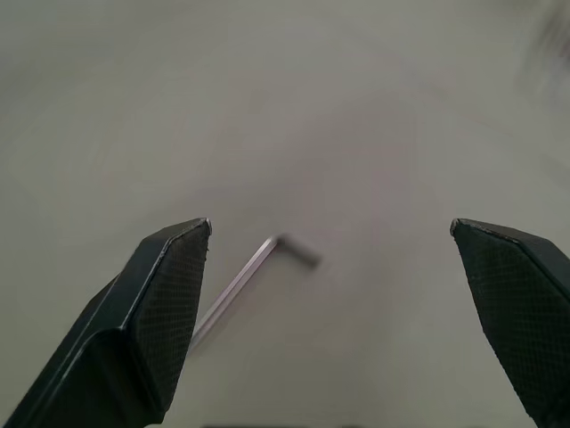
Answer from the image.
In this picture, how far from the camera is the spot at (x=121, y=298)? About 0.062 m.
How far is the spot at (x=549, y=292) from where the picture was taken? Approximately 0.063 m.
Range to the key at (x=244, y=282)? Somewhere near 0.161 m.
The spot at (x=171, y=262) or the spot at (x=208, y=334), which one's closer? The spot at (x=171, y=262) sits closer.
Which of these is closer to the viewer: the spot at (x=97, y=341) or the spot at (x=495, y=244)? the spot at (x=97, y=341)
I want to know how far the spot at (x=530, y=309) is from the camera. 0.068 m or so.
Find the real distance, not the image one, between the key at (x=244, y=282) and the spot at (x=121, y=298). Best guess: 0.101 m.
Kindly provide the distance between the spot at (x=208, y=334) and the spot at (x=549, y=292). It comes to 0.114 m.
